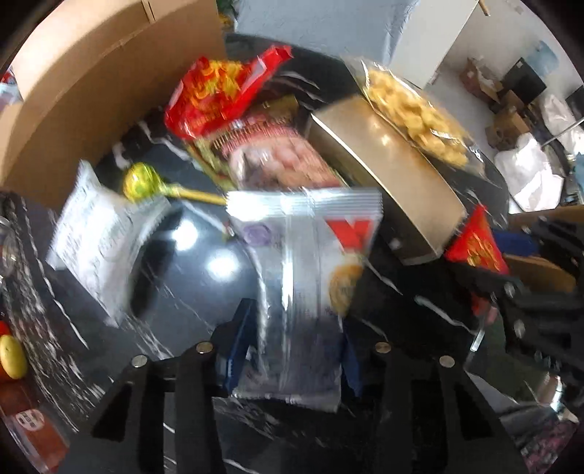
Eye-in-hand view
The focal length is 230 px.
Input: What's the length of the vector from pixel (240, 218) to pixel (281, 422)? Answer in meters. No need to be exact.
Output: 0.13 m.
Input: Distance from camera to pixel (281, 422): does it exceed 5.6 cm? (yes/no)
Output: Yes.
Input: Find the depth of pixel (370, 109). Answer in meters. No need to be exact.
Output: 0.11 m.
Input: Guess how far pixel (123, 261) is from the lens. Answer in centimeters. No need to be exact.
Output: 10 cm.
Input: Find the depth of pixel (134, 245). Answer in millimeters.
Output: 106 mm.
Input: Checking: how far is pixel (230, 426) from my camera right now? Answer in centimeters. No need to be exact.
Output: 11 cm.
